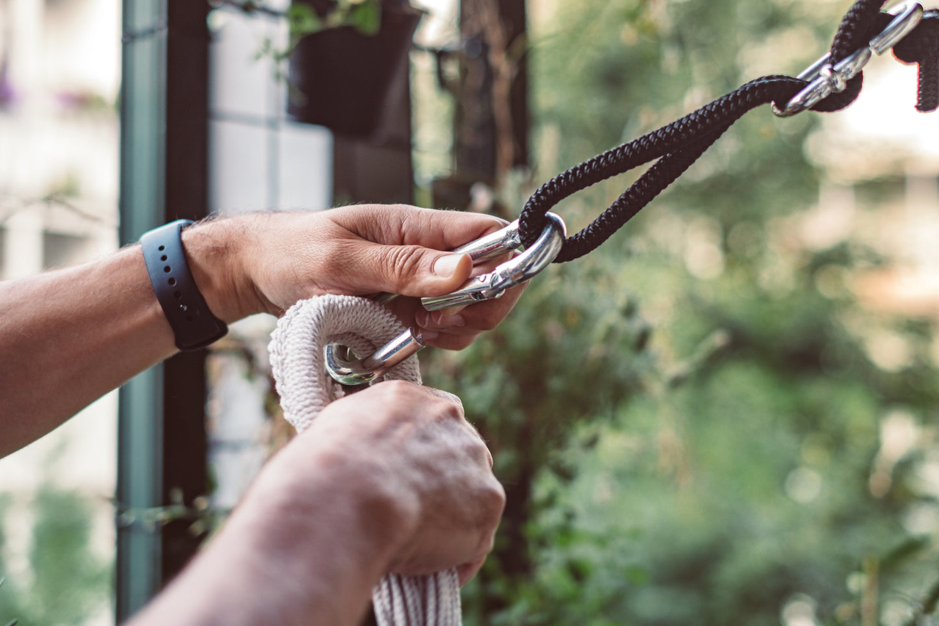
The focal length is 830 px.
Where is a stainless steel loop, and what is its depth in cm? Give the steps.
Location: (457, 298)
Edges: (335, 379), (563, 223)
Apparent span = √((563 - 335)² + (379 - 223)²) = 276 px
Actual span ≈ 11.4 cm
Depth = focal length · actual span / apparent span = 830 · 11.4 / 276 = 34.3 cm
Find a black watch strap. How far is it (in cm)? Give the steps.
Location: (179, 288)
Edges: (155, 229), (202, 347)
Apparent span = √((202 - 155)² + (347 - 229)²) = 127 px
Actual span ≈ 6.7 cm
Depth = focal length · actual span / apparent span = 830 · 6.7 / 127 = 43.8 cm
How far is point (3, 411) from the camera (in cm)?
42.2
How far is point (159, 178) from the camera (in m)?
0.614
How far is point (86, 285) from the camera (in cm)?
44.4
